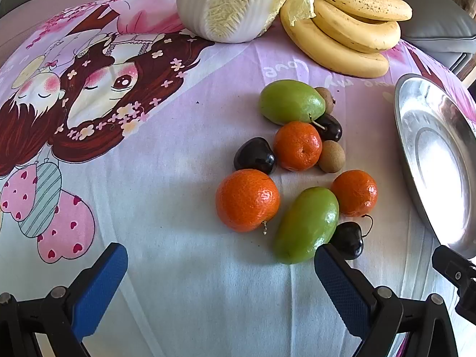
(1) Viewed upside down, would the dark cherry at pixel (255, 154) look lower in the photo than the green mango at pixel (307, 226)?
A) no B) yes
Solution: B
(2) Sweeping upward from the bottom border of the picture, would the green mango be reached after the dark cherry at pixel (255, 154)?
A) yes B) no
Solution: B
